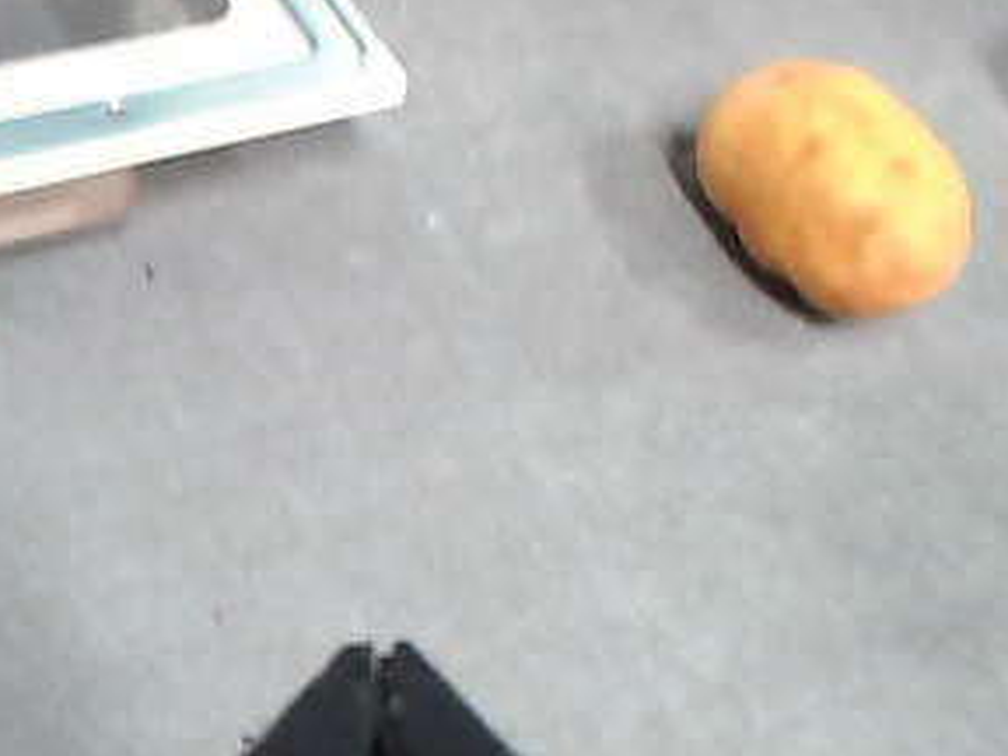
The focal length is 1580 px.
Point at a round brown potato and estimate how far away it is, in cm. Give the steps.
Pixel: (845, 197)
Endpoints: (734, 85), (937, 288)
Size in the image = √((937 − 734)² + (288 − 85)²) = 287 px
Real size ≈ 8.7 cm
Distance = focal length × real size ÷ size in the image = 1580 × 8.7 ÷ 287 = 47.9 cm
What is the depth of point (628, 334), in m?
0.48
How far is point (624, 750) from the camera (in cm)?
39.6
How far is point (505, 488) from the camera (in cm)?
43.7
